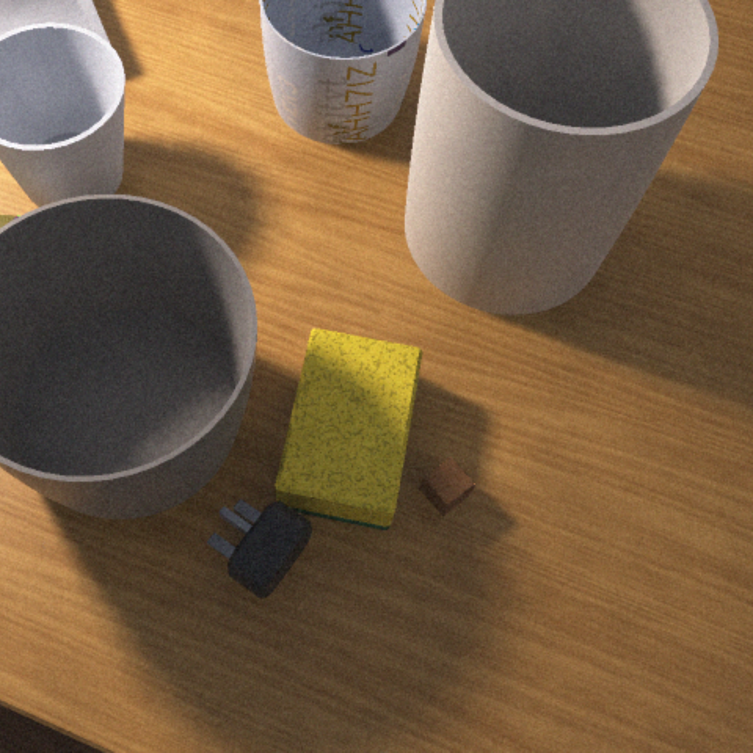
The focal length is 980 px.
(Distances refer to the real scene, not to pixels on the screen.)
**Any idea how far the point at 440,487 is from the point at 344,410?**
6 cm

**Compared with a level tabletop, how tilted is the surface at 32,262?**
84 deg

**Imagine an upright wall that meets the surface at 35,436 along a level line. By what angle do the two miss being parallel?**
90 deg

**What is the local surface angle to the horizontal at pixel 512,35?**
89 deg

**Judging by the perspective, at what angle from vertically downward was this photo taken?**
26 deg

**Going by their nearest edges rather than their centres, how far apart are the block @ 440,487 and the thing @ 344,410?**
1 cm

